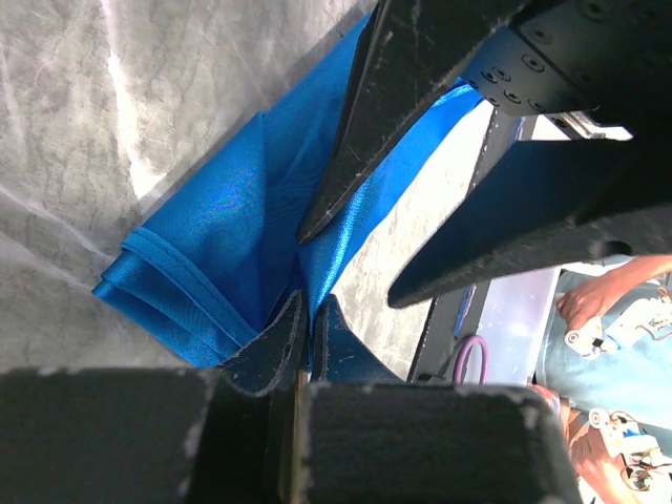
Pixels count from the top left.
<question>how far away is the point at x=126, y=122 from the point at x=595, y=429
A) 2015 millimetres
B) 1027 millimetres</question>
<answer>B) 1027 millimetres</answer>
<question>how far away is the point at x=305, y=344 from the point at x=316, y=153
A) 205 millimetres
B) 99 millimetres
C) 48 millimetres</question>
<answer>B) 99 millimetres</answer>
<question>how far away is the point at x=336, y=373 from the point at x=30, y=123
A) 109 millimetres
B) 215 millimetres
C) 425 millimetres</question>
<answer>A) 109 millimetres</answer>
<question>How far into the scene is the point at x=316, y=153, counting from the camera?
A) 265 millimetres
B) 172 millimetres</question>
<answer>B) 172 millimetres</answer>
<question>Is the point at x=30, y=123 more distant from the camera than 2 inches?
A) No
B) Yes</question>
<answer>B) Yes</answer>
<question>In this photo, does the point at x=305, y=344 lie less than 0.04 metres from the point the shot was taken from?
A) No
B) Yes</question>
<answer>A) No</answer>
